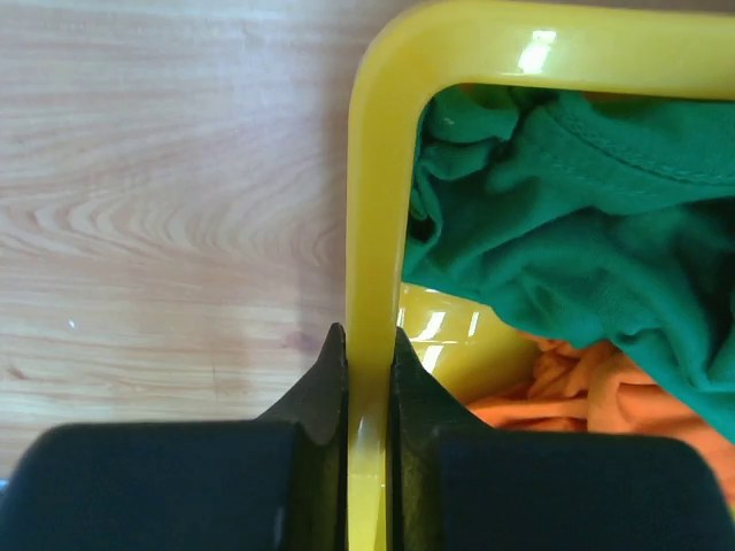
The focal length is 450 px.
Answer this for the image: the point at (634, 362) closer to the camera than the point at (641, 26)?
no

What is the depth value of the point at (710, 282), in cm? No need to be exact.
about 10 centimeters

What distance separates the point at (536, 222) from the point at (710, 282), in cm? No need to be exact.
about 4 centimeters

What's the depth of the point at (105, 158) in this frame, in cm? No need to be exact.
about 14 centimeters

